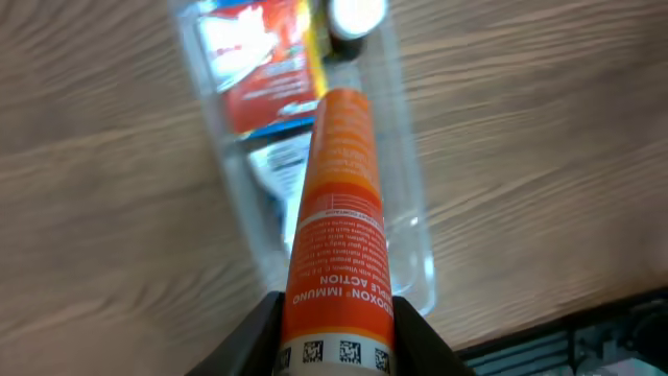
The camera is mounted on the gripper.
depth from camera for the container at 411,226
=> About 37.6 centimetres from the camera.
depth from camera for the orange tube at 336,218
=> About 9.7 centimetres from the camera.
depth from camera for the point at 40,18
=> About 28.0 centimetres from the camera.
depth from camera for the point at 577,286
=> About 42.9 centimetres from the camera.
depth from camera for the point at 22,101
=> About 29.5 centimetres from the camera.
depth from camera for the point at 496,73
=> About 34.2 centimetres from the camera.
